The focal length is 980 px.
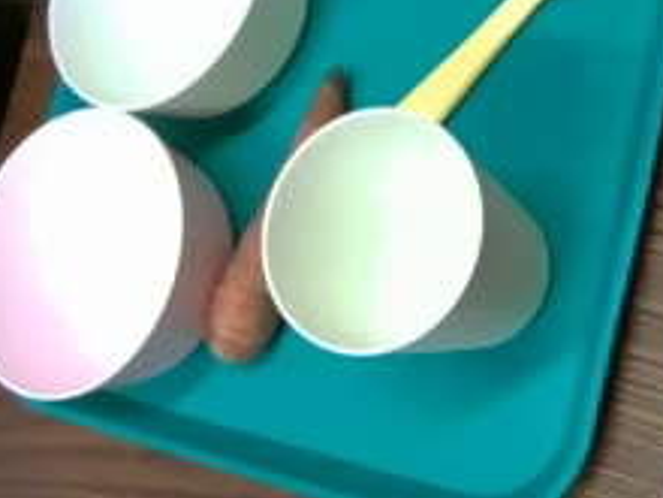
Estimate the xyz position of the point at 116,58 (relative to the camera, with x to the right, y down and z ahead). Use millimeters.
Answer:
(-91, -84, 463)

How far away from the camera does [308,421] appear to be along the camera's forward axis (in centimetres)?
40.1

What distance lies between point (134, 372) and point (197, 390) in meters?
0.036

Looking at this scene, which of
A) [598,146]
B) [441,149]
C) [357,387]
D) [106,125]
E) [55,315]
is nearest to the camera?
[441,149]

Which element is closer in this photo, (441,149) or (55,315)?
(441,149)

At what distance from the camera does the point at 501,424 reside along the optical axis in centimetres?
35.3

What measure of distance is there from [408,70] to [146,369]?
158mm

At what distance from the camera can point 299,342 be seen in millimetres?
410

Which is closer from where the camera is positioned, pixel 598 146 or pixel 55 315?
pixel 598 146

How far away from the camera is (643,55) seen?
347 mm

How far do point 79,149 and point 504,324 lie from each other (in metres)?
0.212

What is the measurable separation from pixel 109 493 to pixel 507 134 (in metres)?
0.235

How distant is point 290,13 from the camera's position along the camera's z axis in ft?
1.383

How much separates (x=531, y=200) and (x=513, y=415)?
80 millimetres

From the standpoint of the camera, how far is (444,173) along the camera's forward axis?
29.3 centimetres

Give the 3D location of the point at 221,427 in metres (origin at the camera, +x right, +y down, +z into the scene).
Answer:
(-0.042, 0.073, 0.424)

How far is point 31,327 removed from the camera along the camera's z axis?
45.9 cm

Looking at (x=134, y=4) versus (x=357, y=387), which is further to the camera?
(x=134, y=4)

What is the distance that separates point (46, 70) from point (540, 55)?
279mm

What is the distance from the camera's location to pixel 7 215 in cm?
46.3

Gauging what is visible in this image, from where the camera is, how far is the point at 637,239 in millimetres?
324

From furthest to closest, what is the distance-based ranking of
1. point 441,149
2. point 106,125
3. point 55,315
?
point 55,315 > point 106,125 > point 441,149

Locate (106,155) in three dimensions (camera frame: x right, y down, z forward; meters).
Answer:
(-0.091, -0.040, 0.444)
